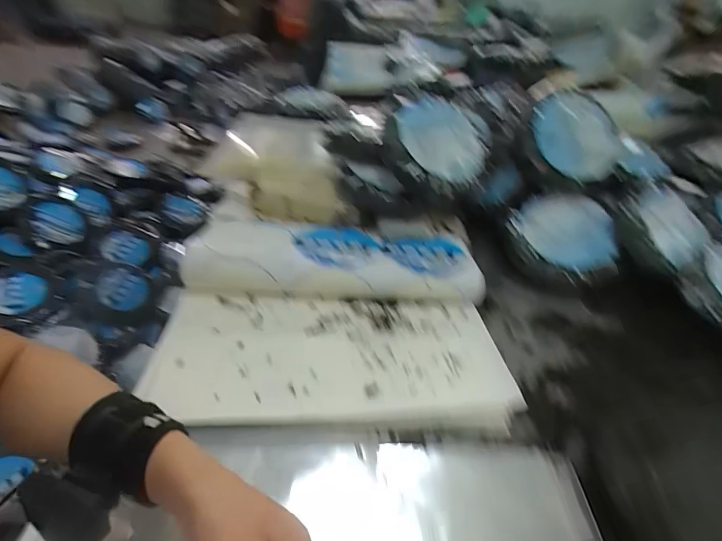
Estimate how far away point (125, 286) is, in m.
1.17
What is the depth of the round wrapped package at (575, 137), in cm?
66.1
